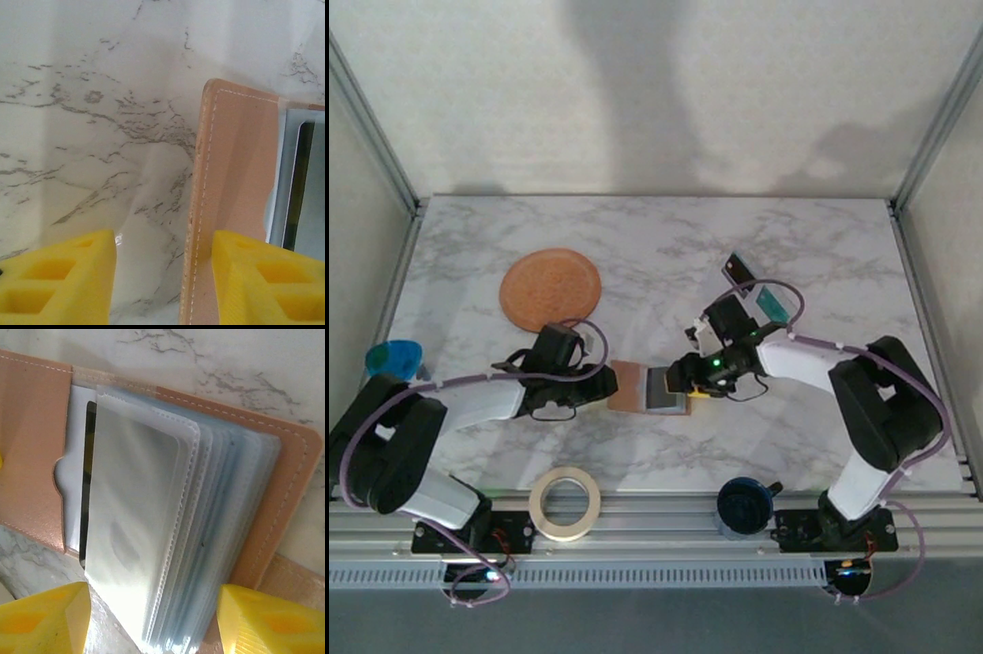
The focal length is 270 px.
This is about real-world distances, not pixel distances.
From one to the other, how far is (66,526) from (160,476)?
86mm

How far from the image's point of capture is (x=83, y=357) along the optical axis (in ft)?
0.394

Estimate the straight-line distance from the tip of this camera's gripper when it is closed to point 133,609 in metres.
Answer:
0.021

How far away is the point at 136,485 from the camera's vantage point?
9.0cm

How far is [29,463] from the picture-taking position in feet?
0.455

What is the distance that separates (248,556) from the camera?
0.092 m

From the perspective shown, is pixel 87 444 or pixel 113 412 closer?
pixel 113 412

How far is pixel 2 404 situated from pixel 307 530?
0.147 meters

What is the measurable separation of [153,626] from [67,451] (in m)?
0.087

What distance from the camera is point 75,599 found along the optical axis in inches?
3.04

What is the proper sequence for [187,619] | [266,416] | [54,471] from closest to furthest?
[266,416] → [187,619] → [54,471]

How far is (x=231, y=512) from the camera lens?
0.271 feet

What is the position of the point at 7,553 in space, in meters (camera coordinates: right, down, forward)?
(-0.144, 0.058, 0.240)

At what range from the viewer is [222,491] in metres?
0.081

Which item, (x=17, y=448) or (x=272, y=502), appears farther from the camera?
(x=17, y=448)

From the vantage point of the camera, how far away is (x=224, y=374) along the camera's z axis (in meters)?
0.086

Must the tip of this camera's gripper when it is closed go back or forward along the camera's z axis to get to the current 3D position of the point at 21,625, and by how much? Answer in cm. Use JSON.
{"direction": "back", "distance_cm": 2.2}

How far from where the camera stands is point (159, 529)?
8.8 centimetres

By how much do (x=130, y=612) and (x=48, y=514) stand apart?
7.4 cm

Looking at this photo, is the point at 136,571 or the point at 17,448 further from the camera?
the point at 17,448

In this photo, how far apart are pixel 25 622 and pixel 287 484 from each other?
0.084 meters

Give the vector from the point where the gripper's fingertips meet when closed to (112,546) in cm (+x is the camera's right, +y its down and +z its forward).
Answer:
(-1.8, -1.4, 1.5)

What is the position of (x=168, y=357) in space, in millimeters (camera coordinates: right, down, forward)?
(2, -48, 95)

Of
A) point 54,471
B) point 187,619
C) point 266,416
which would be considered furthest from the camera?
point 54,471

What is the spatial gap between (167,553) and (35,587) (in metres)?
0.182

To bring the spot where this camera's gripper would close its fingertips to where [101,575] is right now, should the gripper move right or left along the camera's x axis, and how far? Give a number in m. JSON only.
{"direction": "left", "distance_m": 0.024}

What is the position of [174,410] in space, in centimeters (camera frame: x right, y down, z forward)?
(0.4, -2.5, 8.4)
